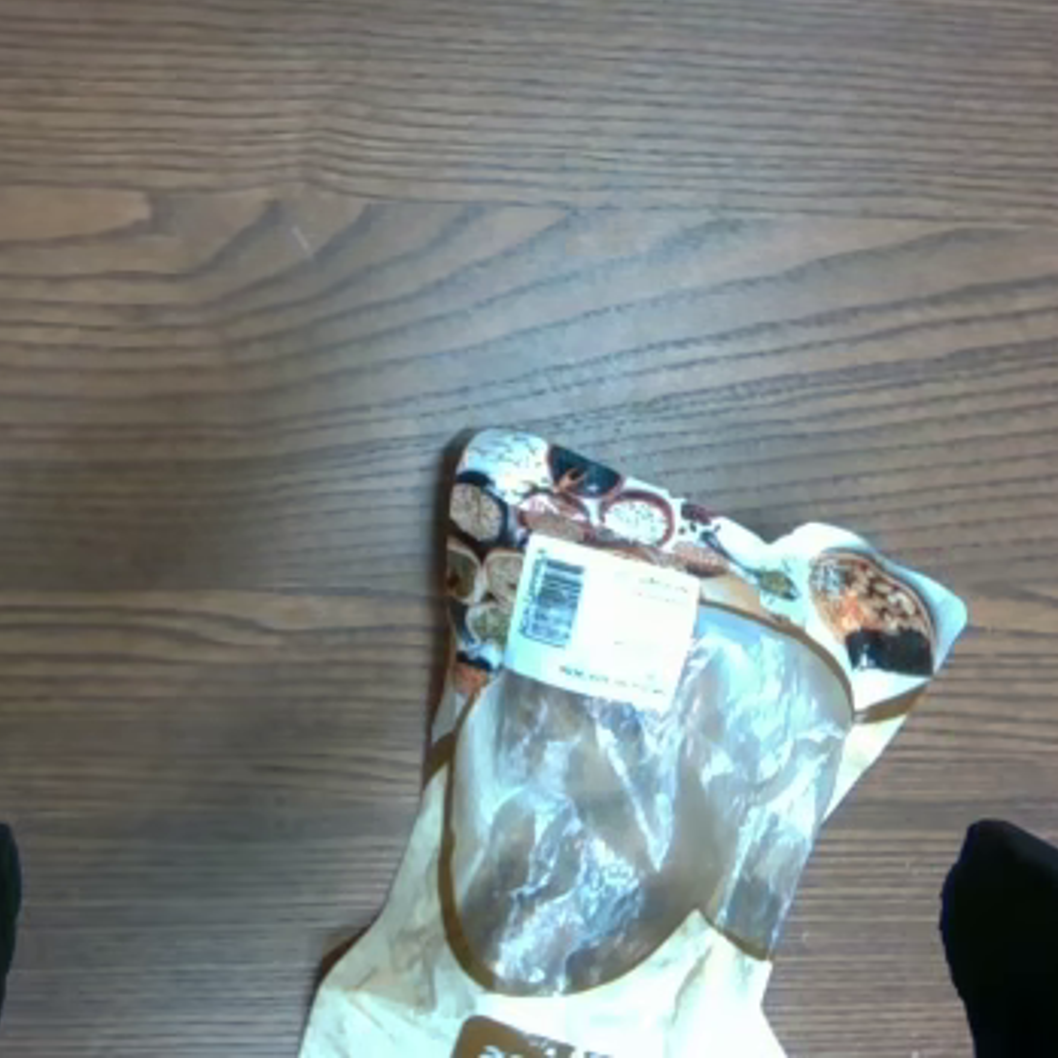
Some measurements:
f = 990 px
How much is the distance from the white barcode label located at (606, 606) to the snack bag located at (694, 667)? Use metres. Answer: approx 0.030 metres
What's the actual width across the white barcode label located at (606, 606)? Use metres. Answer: It measures about 0.048 metres.
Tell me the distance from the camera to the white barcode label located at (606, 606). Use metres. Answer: Looks like 0.271 metres.
